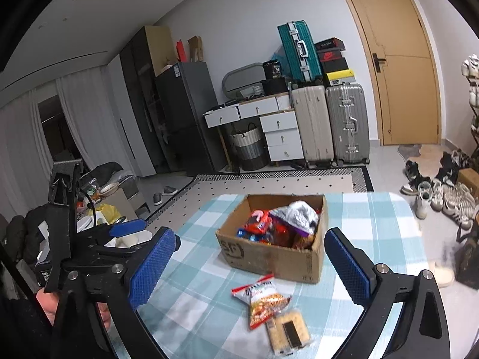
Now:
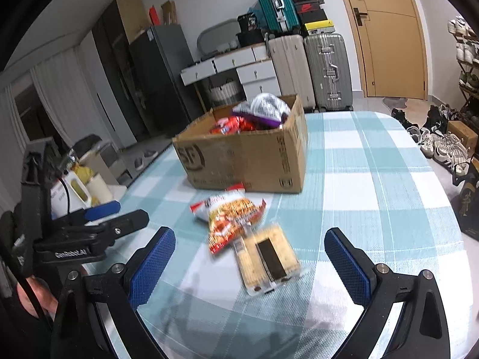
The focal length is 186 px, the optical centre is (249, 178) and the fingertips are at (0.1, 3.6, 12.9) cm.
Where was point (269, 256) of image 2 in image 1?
[291, 332]
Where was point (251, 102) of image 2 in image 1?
[287, 211]
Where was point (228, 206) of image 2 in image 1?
[265, 299]
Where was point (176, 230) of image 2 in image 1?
[216, 303]
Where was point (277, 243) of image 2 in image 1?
[297, 324]
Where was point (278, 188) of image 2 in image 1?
[300, 279]
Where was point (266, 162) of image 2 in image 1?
[294, 265]
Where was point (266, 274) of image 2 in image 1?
[288, 343]
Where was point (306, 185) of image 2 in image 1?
[322, 277]
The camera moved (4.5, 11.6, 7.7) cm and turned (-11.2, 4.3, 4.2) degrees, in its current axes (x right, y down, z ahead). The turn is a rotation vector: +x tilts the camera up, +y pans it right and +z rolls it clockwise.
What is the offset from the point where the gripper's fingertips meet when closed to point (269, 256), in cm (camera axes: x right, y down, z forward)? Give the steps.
Match in image 1: (291, 332)
Lens distortion: too large to triangulate
Depth ≈ 19.9 cm
Right of the camera ≈ 2.3 cm
Down from the camera ≈ 8.9 cm
From the fingertips = (right, down, depth) − fingertips = (2.3, 8.9, 19.9) − (0.1, 3.6, 12.9) = (2.2, 5.3, 7.0) cm
If I closed now, would that point be between the fingertips? no
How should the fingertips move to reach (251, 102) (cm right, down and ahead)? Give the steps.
Match in image 1: (287, 211)
Lens distortion: too large to triangulate
Depth ≈ 29.2 cm
Right of the camera ≈ 0.3 cm
Down from the camera ≈ -12.7 cm
From the fingertips = (right, down, depth) − fingertips = (0.3, -12.7, 29.2) − (0.1, 3.6, 12.9) = (0.2, -16.3, 16.3) cm
If I closed now, would that point be between the fingertips? no
